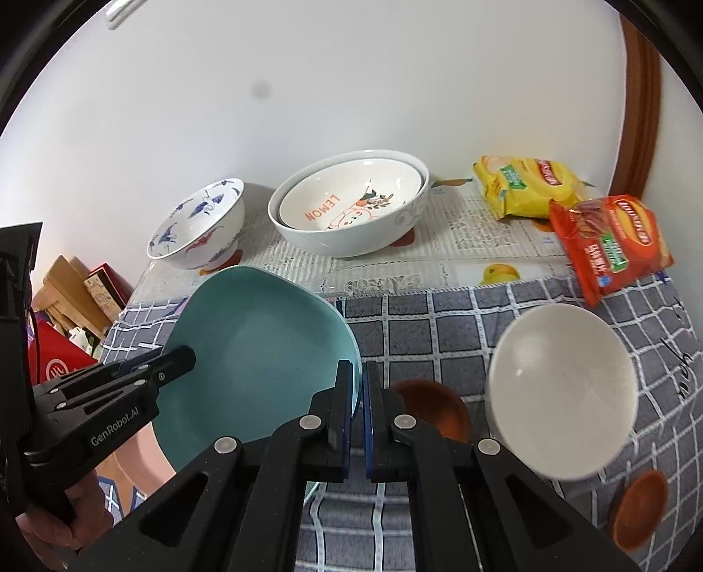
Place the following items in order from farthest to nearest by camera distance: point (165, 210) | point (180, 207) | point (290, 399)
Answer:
point (165, 210)
point (180, 207)
point (290, 399)

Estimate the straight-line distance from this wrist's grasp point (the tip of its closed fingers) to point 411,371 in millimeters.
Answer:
96

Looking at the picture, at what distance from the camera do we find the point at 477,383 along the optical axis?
19.2 cm

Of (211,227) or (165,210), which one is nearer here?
(211,227)

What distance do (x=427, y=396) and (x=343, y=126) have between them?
36.0 cm

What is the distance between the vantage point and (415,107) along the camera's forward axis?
30.4 centimetres

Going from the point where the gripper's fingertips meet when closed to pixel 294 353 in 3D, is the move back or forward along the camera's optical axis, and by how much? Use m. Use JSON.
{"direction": "forward", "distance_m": 0.030}

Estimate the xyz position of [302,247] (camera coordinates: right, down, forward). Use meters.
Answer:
(-0.057, -0.057, 0.282)

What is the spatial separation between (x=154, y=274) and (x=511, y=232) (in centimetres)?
58.9

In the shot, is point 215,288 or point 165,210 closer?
point 215,288

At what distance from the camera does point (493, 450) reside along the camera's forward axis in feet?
0.200

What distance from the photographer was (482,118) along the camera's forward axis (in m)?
0.301

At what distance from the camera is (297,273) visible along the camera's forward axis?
12.44 inches

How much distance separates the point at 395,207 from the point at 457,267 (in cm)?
12.5

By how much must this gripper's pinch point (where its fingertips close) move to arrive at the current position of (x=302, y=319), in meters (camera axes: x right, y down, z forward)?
(-0.033, -0.025, 0.028)

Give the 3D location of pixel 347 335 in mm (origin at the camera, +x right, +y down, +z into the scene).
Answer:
(-5, 17, 134)

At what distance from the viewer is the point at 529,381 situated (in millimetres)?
164

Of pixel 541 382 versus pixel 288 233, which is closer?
pixel 541 382

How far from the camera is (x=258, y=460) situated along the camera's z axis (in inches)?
2.47

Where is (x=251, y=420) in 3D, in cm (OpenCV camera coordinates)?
(-6.8, 7.8, 15.4)

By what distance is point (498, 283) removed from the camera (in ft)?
0.782

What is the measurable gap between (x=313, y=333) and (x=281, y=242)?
0.801ft

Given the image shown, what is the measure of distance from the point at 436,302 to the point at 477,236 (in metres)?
0.115

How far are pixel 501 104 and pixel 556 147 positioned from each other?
12.9 centimetres

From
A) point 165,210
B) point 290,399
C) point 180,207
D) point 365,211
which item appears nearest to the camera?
point 290,399

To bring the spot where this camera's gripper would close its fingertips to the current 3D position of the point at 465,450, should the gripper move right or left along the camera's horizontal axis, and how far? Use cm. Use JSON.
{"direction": "right", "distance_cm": 3.1}

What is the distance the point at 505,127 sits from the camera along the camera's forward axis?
1.003 ft
